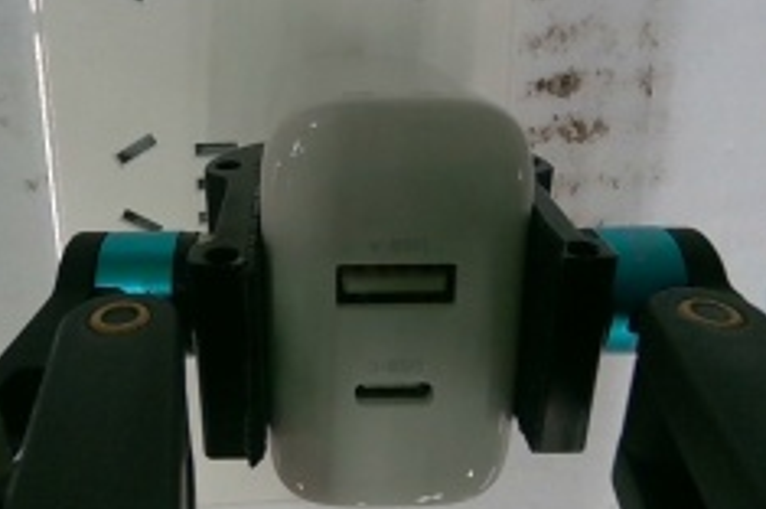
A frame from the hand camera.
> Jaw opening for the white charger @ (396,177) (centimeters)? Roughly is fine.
3 centimeters
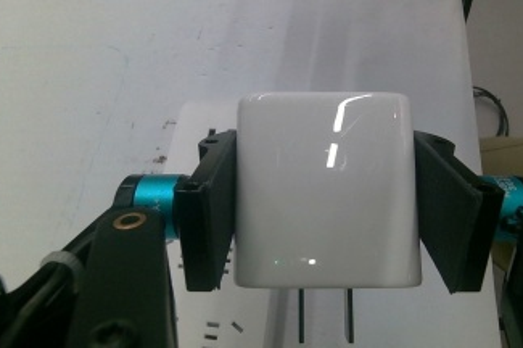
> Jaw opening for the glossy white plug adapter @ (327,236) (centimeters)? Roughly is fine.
5 centimeters
